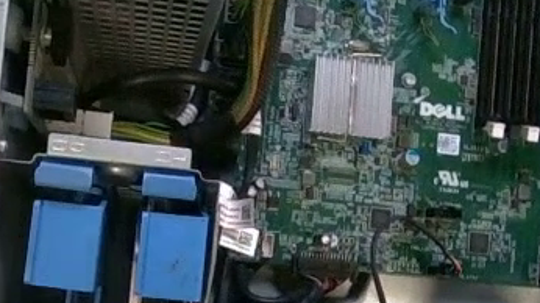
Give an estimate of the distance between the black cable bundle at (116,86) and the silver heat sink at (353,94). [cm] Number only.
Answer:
14.0
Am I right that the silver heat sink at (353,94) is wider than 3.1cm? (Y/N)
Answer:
Y
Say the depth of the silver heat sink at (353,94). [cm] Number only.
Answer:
32.3
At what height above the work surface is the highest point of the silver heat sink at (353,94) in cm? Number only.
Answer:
4.2
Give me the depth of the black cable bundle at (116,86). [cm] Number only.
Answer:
24.6
